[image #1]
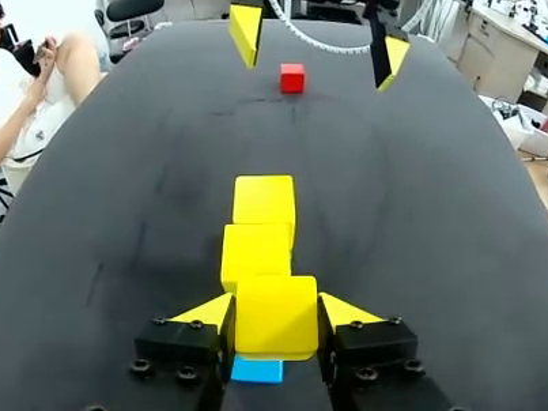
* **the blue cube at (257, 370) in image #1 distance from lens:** 14.6 centimeters
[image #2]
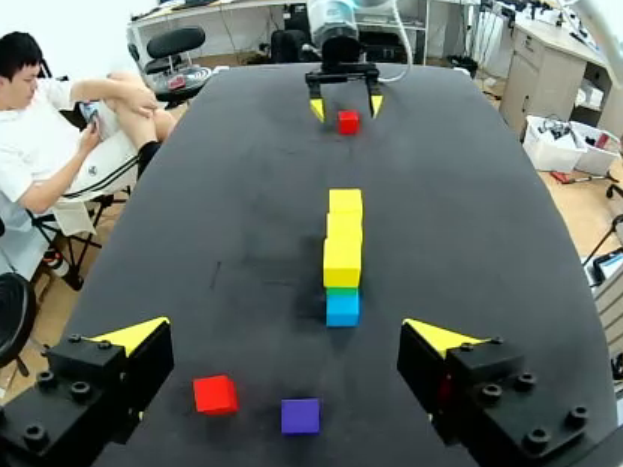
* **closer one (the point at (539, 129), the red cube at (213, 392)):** the red cube at (213, 392)
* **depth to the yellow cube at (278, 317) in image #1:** 10.4 centimeters
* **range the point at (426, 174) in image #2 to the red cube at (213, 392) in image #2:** 40.0 centimeters
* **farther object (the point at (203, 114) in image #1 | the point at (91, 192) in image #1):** the point at (203, 114) in image #1
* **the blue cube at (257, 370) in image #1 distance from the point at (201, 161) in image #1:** 21.0 centimeters
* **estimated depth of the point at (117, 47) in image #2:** 188.5 centimeters
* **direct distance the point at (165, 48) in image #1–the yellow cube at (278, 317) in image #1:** 56.3 centimeters
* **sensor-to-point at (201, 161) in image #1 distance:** 28.8 centimeters
